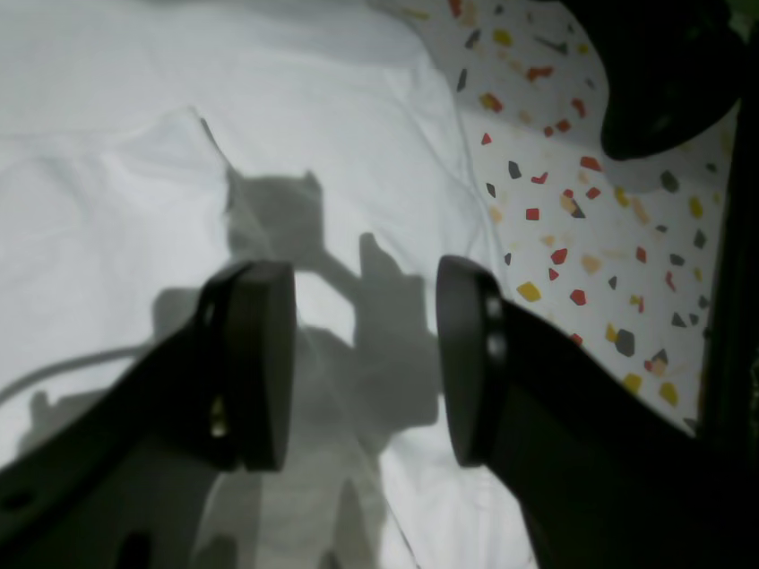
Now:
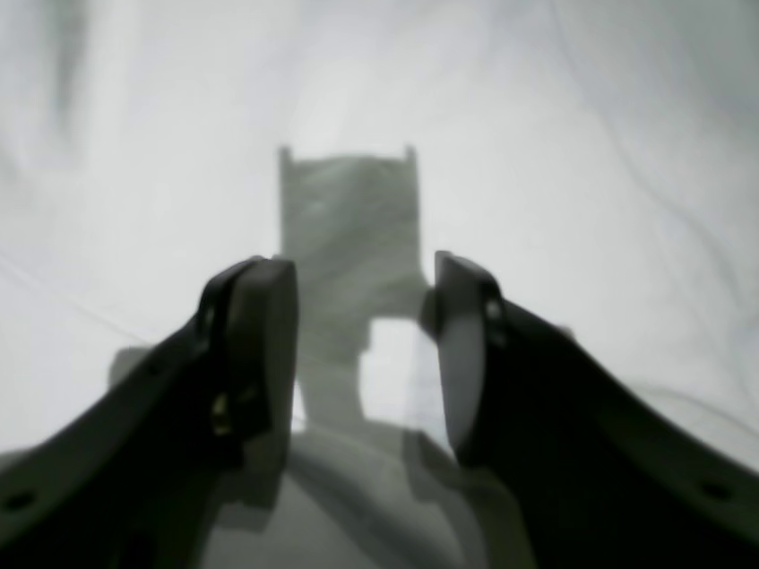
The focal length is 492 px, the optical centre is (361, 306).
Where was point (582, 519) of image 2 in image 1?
on the gripper
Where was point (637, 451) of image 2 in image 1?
on the gripper
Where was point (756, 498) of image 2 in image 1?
on the gripper
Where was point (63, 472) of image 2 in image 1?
on the gripper
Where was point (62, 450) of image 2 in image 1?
on the gripper
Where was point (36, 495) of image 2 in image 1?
on the gripper
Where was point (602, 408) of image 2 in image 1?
on the gripper
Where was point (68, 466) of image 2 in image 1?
on the gripper
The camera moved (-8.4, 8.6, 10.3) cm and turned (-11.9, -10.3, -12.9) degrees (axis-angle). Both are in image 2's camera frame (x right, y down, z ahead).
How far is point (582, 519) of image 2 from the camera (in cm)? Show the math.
Match in image 1: it moves with the camera, so can't triangulate
Depth by eye ~ 6.8 cm
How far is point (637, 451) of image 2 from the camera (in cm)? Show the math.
Match in image 1: it moves with the camera, so can't triangulate
Depth by eye ~ 6.0 cm
